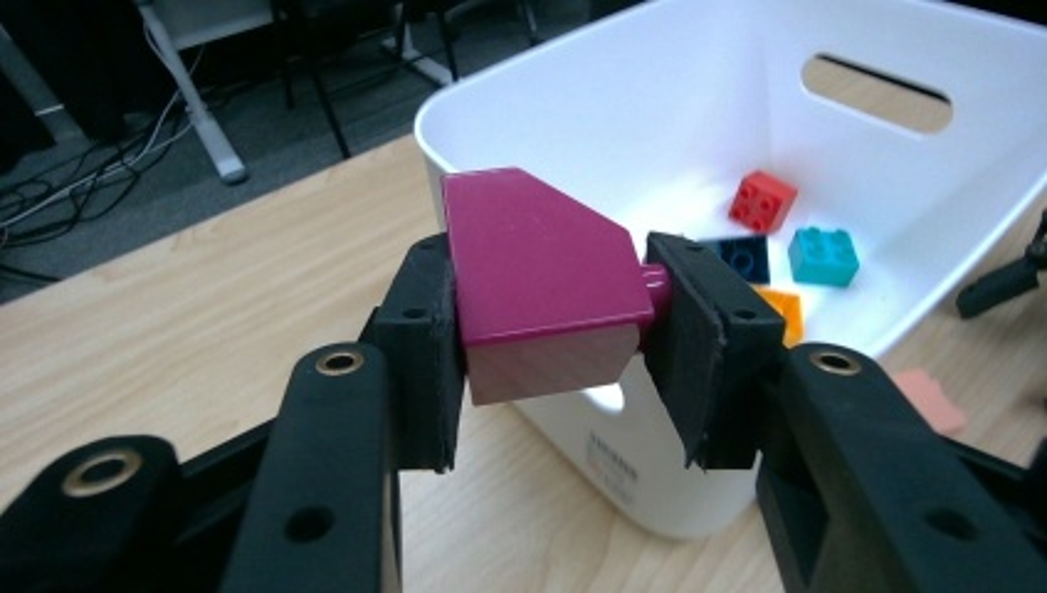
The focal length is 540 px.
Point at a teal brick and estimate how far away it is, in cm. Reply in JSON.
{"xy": [823, 258], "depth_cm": 32.0}
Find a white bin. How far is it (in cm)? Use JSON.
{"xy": [660, 105], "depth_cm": 32.3}
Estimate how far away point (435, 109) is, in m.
0.216
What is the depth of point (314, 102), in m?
1.908
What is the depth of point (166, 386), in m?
0.306
